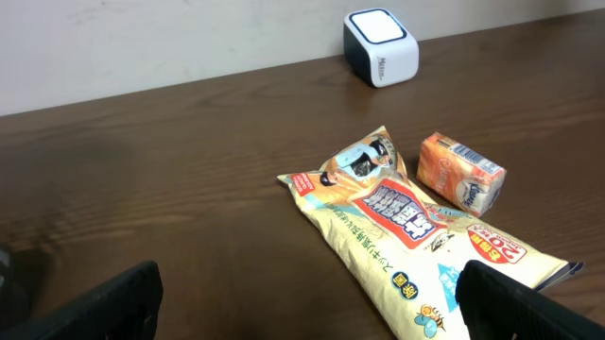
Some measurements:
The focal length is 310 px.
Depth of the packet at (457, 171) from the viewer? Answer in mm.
Roughly 274mm from the viewpoint.
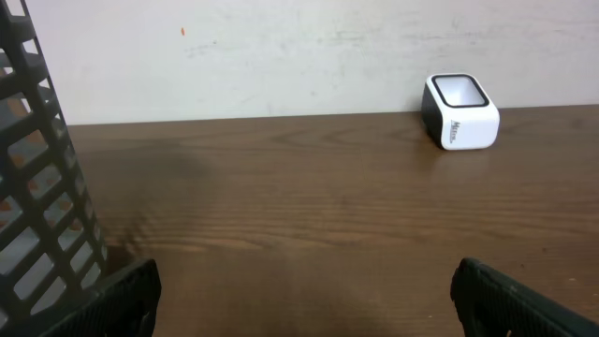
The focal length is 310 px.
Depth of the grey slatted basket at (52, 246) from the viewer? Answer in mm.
Roughly 187mm from the viewpoint.
